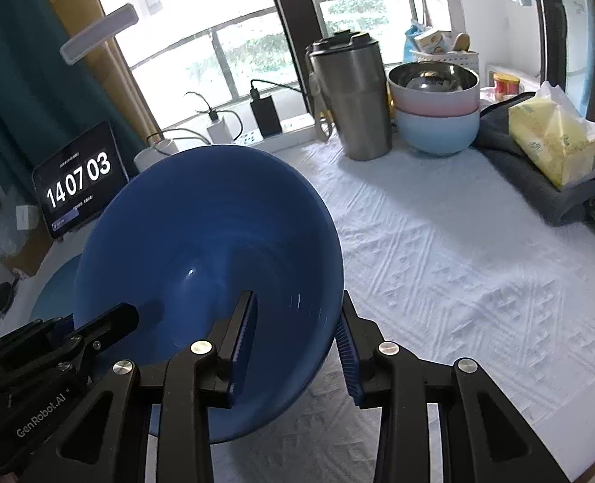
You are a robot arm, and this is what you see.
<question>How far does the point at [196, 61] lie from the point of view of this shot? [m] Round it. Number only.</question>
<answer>1.52</answer>
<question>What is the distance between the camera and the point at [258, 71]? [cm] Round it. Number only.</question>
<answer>164</answer>
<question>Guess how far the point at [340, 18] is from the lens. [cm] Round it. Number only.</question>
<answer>140</answer>
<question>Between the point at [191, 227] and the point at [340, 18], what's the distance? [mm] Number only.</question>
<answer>2033</answer>
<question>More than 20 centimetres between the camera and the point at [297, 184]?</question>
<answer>No.</answer>
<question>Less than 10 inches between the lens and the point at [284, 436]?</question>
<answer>Yes.</answer>
